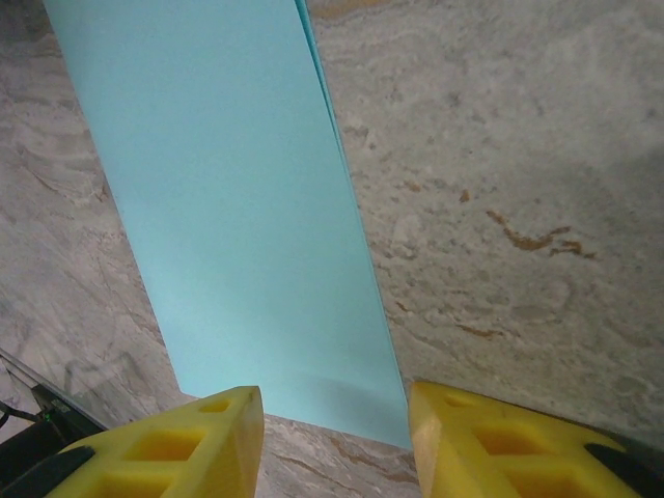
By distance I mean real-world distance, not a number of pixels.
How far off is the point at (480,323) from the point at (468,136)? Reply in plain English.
Looks like 34 millimeters.
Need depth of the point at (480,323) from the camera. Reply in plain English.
It's 75 millimeters away.
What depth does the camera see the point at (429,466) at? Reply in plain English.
I'd say 79 millimeters.
